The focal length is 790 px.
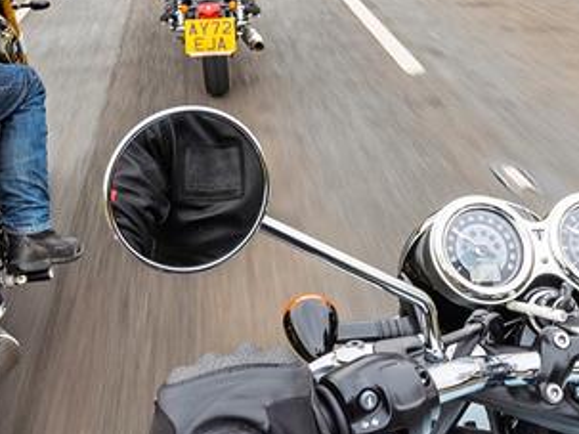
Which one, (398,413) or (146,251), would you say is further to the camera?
(146,251)

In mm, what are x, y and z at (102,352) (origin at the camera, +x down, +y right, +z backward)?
(526, -736, -3202)

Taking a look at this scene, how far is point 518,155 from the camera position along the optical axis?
15.7 ft

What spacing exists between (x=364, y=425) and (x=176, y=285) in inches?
103

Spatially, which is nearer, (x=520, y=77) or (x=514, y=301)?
(x=514, y=301)

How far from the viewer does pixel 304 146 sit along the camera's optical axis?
507cm

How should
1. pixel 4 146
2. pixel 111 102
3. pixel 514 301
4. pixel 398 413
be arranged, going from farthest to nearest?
1. pixel 111 102
2. pixel 4 146
3. pixel 514 301
4. pixel 398 413

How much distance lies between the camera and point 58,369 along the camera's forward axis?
3.11m

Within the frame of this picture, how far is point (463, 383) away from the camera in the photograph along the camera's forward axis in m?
1.23

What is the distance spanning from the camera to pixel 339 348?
4.34ft

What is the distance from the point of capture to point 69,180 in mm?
4699

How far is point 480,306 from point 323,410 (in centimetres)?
46

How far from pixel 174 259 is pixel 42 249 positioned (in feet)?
5.76

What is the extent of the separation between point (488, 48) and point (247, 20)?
2.15 m

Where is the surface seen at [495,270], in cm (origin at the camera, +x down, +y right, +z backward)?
(9, 38, -144)

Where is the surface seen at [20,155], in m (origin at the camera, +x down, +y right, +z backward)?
(-0.24, -1.04, -3.08)

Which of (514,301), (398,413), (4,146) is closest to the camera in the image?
(398,413)

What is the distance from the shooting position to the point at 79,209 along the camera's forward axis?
14.3ft

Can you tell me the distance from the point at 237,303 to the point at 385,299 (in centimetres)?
64

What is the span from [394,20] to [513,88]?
2.32m

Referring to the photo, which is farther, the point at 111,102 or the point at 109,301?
the point at 111,102

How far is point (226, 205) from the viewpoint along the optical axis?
4.60ft

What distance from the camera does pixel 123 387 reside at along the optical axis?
9.87ft
